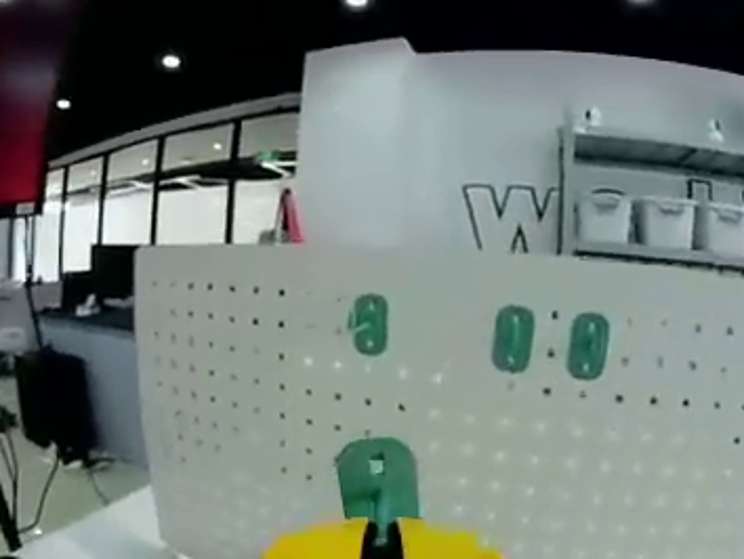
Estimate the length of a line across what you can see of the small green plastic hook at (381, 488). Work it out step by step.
Actual size ≈ 2.4 cm
Endpoints: (341, 493), (417, 484)
Apparent size = √((417 − 341)² + (493 − 484)²) = 77 px
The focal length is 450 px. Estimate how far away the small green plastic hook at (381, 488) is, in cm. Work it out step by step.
Distance = focal length × actual size ÷ apparent size = 450 × 2.4 ÷ 77 = 14.0 cm
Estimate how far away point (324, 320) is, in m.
0.336
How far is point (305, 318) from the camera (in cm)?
34.1
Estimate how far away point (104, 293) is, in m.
2.372
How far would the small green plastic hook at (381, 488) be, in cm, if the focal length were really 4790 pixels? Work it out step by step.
Distance = focal length × actual size ÷ apparent size = 4790 × 2.4 ÷ 77 = 149.3 cm
